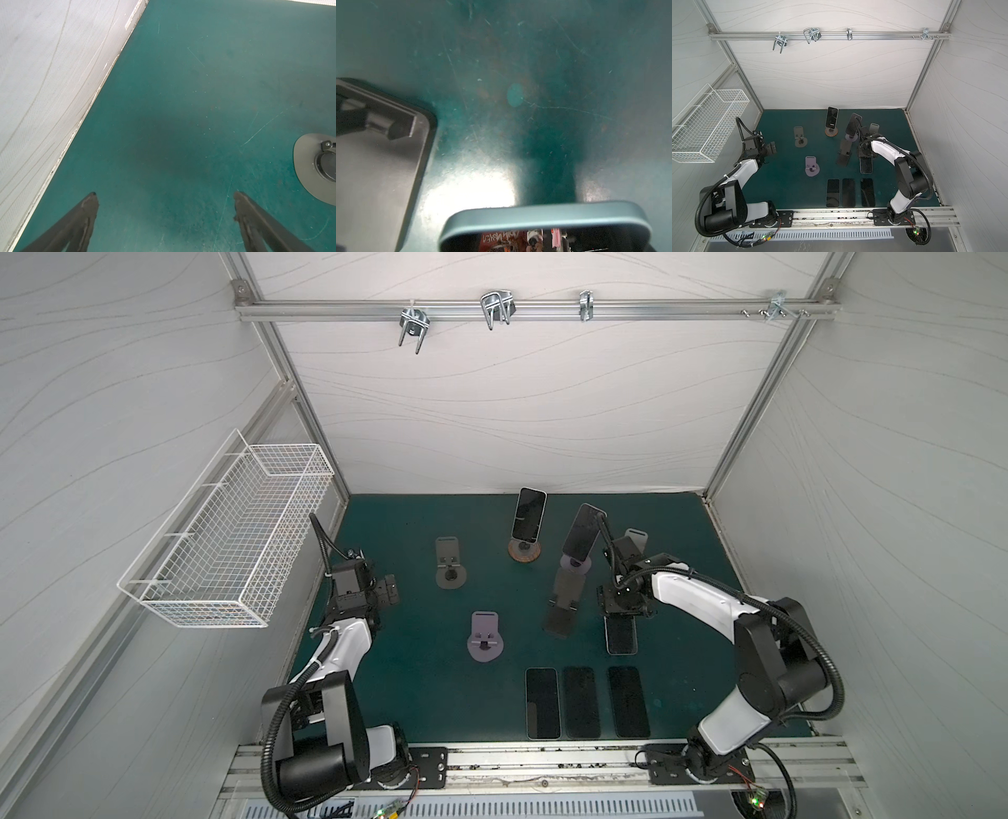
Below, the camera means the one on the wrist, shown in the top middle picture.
Based on this photo, what's the distance between the surface at [671, 207] and the surface at [596, 171]?
around 66mm

Checking: how far is the surface at [620, 161] from my camera right now?
around 121mm

What depth would a depth sensor at the camera report for the surface at [596, 171]?
around 127mm

How far into the scene is the surface at [434, 119], counting from the camera?
around 144mm

